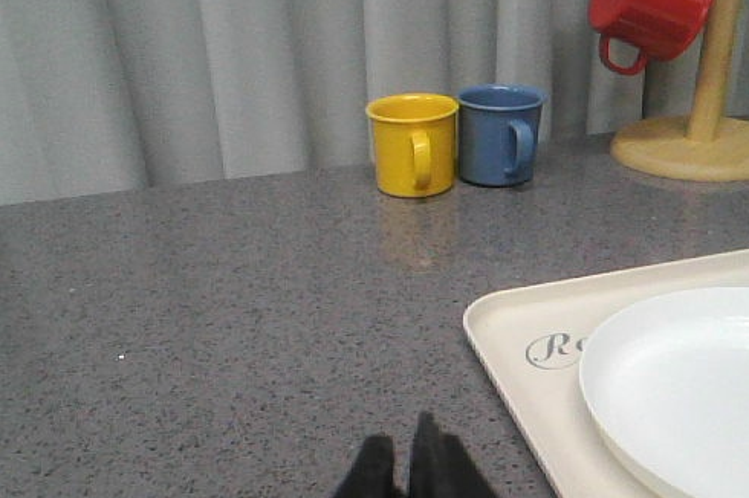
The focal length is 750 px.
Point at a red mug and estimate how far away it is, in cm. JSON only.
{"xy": [656, 19], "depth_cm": 57.5}
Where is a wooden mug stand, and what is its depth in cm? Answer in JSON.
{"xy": [700, 145], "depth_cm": 66.1}
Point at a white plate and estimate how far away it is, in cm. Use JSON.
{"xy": [748, 404], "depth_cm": 36.2}
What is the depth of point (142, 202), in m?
0.638
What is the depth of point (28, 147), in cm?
62.2
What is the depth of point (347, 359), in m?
0.416
